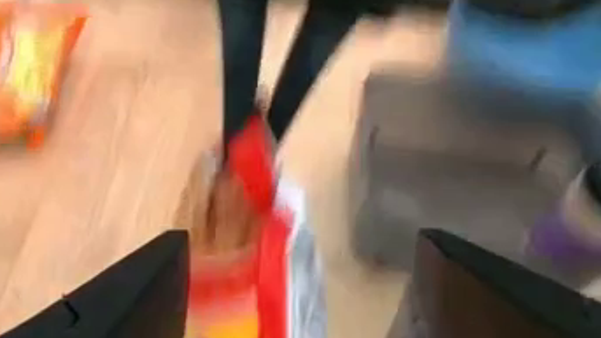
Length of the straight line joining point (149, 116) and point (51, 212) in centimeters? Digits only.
11.9
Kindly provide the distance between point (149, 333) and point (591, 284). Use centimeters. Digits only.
41.7
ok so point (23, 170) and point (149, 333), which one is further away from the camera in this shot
point (23, 170)
